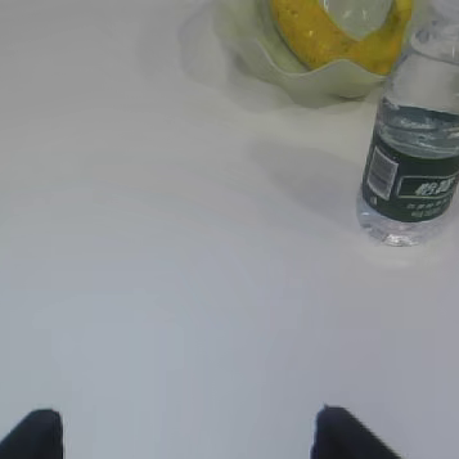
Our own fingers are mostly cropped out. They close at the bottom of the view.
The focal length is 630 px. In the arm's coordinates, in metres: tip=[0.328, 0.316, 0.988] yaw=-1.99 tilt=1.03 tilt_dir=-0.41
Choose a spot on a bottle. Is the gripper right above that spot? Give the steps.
Bottle: pixel (433, 103)
Spot straight below the gripper: below the image
Error right in the image ≈ 0.136 m
Error up in the image ≈ 0.245 m
Image right, in the arm's axes = (cos(yaw), sin(yaw)) = (cos(-1.99), sin(-1.99)) = (-0.407, -0.913)
Image up, in the arm's axes = (-sin(yaw), cos(yaw)) = (0.913, -0.407)
Move = error right * image right + error up * image up = 0.136 * (-0.407, -0.913) + 0.245 * (0.913, -0.407) = (0.168, -0.224) m
Target = tip + move = (0.328, 0.316) + (0.168, -0.224) = (0.496, 0.092) m
Length of the move = sqrt(0.168^2 + (-0.224)^2) = 0.280 m
Lined up (within 0.02 m)? 0.280 >= 0.02, so no
